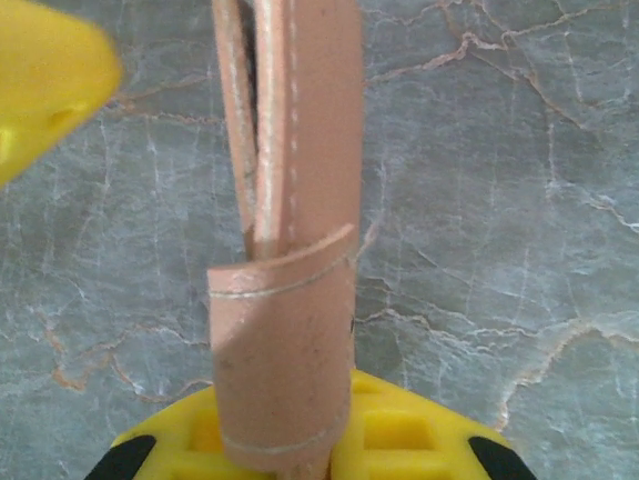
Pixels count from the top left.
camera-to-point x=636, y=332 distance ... 12 centimetres
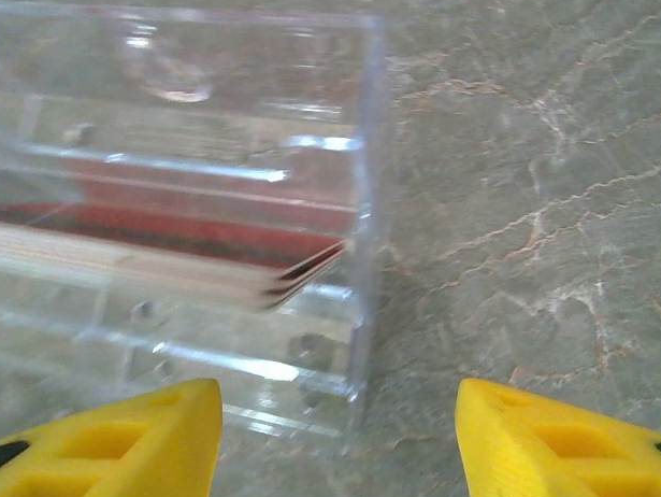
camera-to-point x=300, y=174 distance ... 17 centimetres
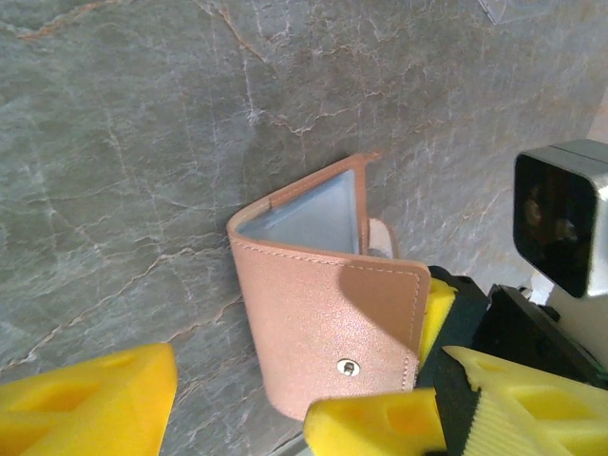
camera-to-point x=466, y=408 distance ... 8 centimetres
